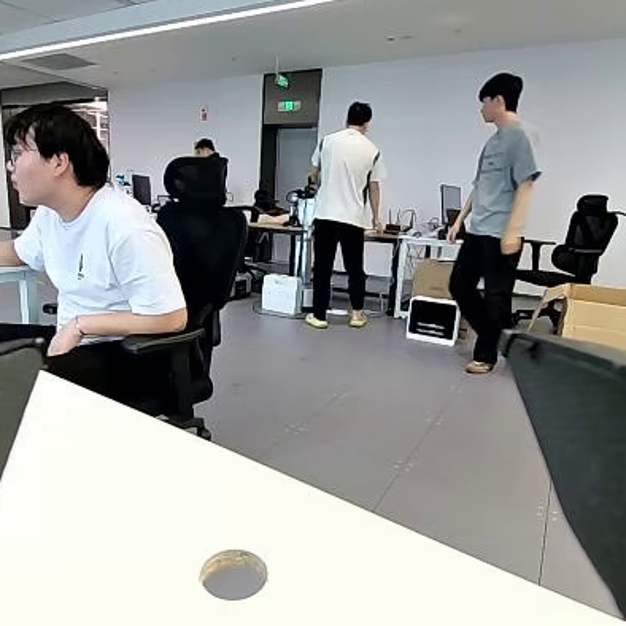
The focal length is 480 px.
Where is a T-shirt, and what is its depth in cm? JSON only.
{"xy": [107, 259], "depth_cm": 111.7}
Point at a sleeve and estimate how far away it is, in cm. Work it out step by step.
Pixel: (142, 256)
Opposite edges: (134, 232), (157, 315)
Size in the image = √((157 - 134)² + (315 - 232)²) = 86 px
Real size ≈ 19.7 cm
Distance from the camera = focal length × real size / size in the image = 480 × 19.7 / 86 = 110.0 cm
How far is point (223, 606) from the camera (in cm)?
33.4
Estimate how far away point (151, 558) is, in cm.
37.3
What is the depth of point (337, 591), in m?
0.347
